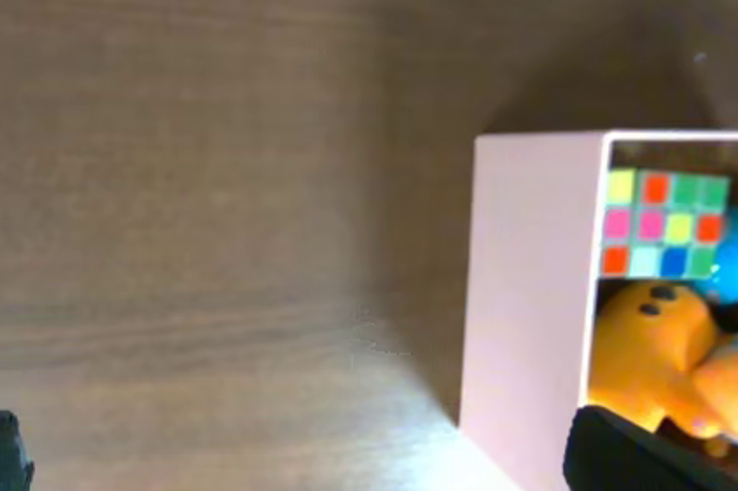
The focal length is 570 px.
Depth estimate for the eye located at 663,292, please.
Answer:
32.0 cm
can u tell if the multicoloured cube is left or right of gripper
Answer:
right
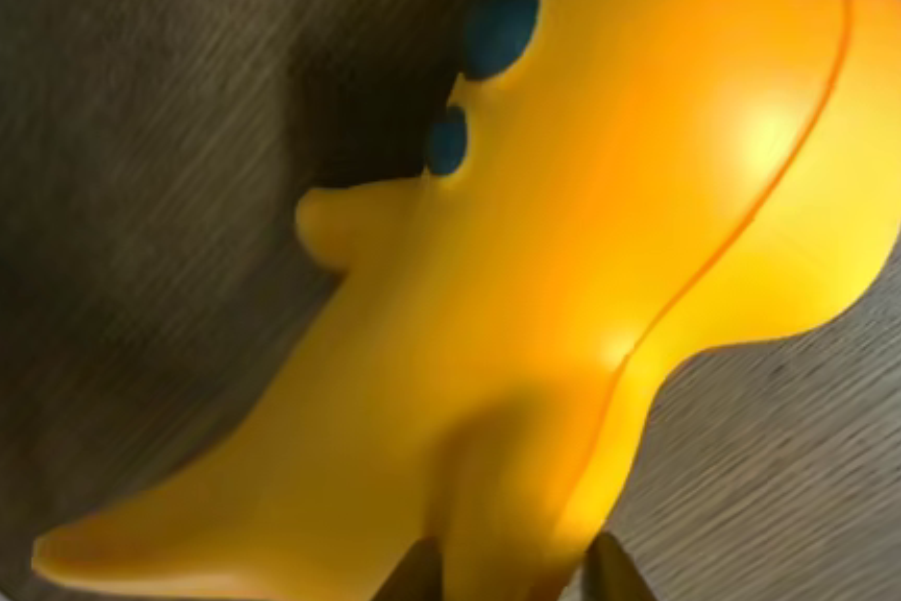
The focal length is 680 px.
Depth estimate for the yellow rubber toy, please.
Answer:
9.0 cm
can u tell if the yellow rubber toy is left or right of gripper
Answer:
right
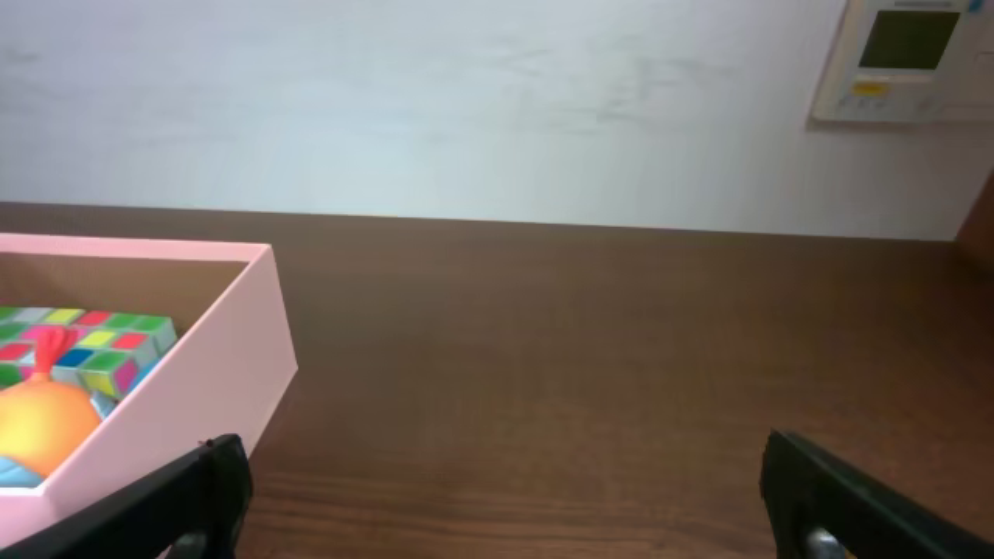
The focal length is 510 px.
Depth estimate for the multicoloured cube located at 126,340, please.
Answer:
30.2 cm
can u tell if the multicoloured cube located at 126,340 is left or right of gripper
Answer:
left
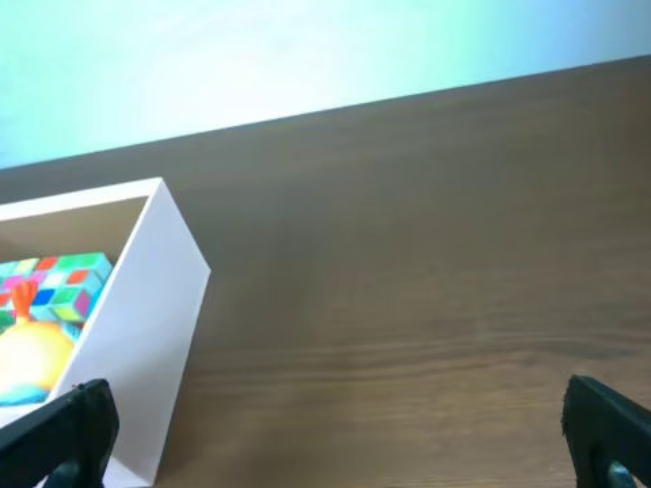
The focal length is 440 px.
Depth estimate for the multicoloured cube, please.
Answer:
33.6 cm
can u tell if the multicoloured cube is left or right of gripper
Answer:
left
